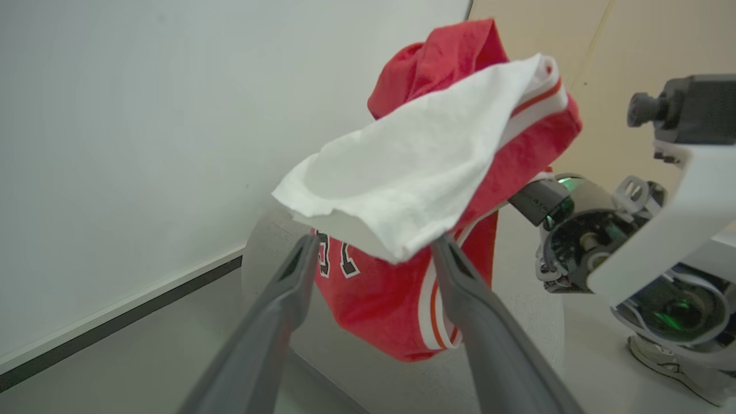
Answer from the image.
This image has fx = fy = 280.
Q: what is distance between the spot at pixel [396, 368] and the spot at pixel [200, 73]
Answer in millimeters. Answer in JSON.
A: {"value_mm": 617}
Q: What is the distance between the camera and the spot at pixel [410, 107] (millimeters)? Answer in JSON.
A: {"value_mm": 121}
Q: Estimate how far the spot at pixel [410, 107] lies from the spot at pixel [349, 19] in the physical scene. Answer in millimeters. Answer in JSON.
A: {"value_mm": 826}
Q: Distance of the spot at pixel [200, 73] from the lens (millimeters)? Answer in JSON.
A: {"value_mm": 520}
